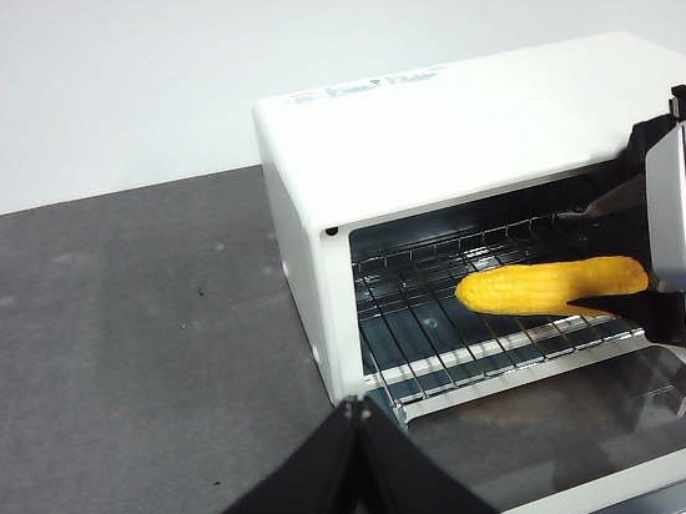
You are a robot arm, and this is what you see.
### How deep is the corn relative to the fingertips, in the gripper's pointing direction? Give it in millimetres.
266 mm

### What left-right shift would put the TCP in line with the corn? Give it in millimetres.
112 mm to the right

